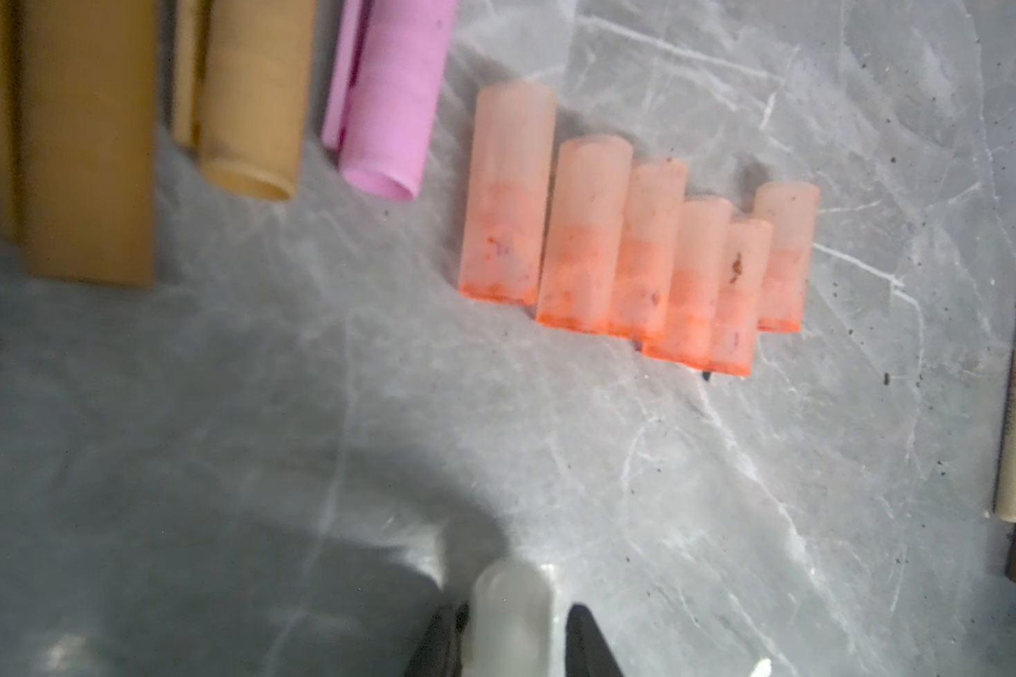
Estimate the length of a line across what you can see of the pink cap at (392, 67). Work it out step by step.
True size ≈ 1.7 cm
Edge pixels: (335, 55), (443, 78)
Size in pixels = √((443 − 335)² + (78 − 55)²) = 110 px
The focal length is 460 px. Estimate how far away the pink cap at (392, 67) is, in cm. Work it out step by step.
Distance from the camera = focal length × true size / size in pixels = 460 × 1.7 / 110 = 7.1 cm
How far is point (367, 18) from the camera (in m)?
0.077
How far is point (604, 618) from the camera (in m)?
0.117
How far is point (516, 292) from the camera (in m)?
0.085
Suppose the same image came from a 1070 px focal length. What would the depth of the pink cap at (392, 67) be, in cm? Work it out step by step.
Distance from the camera = focal length × true size / size in pixels = 1070 × 1.7 / 110 = 16.5 cm
